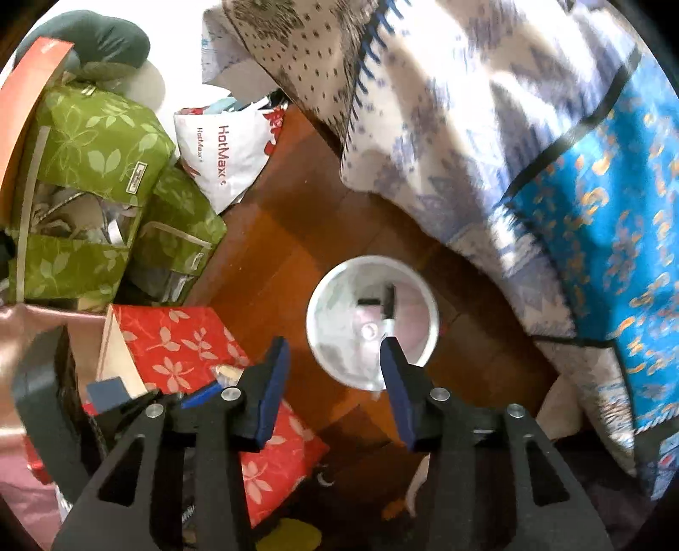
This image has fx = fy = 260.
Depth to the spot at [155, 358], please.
It's about 38.8 cm away.
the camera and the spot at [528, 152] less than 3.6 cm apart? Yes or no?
no
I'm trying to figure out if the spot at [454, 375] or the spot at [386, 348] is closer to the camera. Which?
The spot at [386, 348] sits closer.
